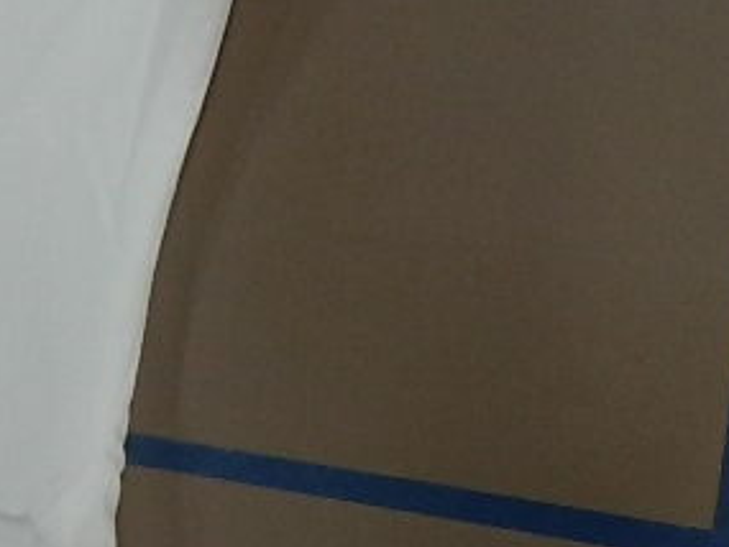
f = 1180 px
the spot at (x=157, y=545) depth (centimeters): 38.2
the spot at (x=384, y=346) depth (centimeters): 36.7
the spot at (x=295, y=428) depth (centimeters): 37.3
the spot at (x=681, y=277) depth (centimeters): 34.9
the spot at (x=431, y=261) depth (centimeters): 36.4
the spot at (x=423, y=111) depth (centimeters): 36.4
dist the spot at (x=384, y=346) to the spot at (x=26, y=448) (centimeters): 11.8
